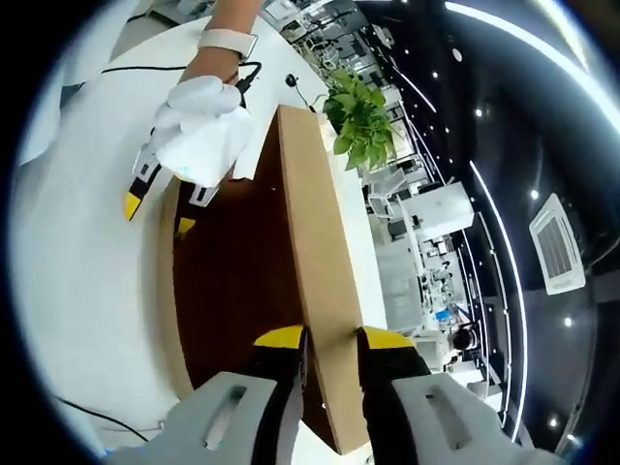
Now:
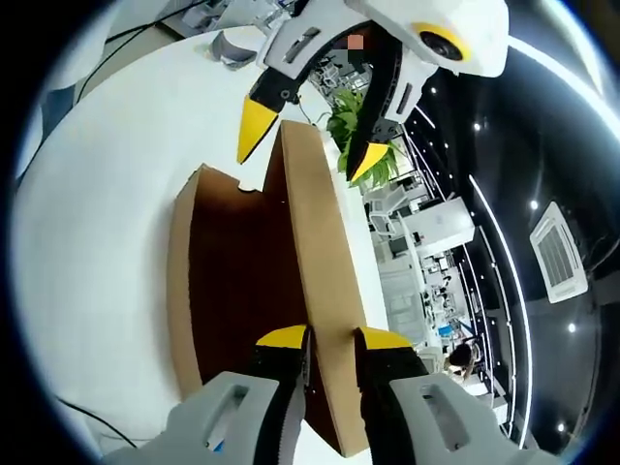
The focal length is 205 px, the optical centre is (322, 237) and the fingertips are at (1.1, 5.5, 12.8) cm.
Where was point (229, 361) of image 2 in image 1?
[219, 350]
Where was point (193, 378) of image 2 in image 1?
[180, 368]
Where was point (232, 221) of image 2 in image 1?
[220, 209]
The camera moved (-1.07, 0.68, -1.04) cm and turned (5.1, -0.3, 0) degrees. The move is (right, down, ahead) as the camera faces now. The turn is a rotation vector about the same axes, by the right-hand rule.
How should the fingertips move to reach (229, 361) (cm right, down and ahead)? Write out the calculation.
Match in image 1: (219, 350)
Lens distortion: too large to triangulate
Depth by eye ≈ 23.1 cm
Right of the camera ≈ -13.3 cm
Down from the camera ≈ 17.7 cm
Offset = (right, down, depth) − fingertips = (-13.3, 17.7, 23.1) − (1.1, 5.5, 12.8) = (-14.4, 12.2, 10.3) cm
Between the fingers? no
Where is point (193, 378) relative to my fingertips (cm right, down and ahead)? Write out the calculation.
Match in image 1: (180, 368)
Lens distortion: too large to triangulate
Depth by eye ≈ 13.8 cm
Right of the camera ≈ -13.0 cm
Down from the camera ≈ 14.1 cm
Offset = (right, down, depth) − fingertips = (-13.0, 14.1, 13.8) − (1.1, 5.5, 12.8) = (-14.1, 8.6, 1.0) cm
Between the fingers? no
